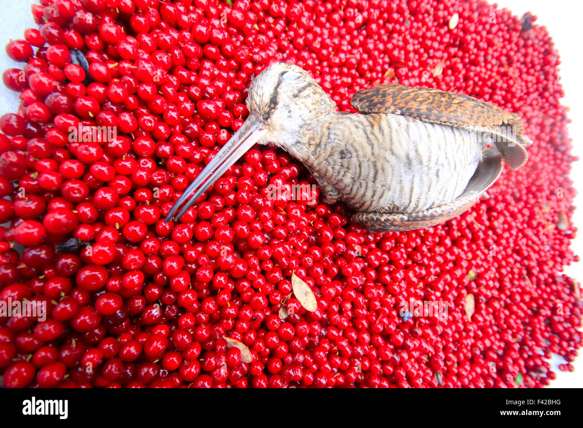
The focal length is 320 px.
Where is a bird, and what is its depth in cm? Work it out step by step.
Pixel: (378, 147)
Opposite edges: (235, 135), (526, 158)
Size in pixels = sqrt((526 - 235)^2 + (158 - 135)^2) = 292 px
Physical size ≈ 20.0 cm
Depth = focal length * physical size / size in pixels = 320 * 20.0 / 292 = 21.9 cm
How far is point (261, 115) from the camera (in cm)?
21.6
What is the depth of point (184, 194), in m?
0.186
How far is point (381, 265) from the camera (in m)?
0.250
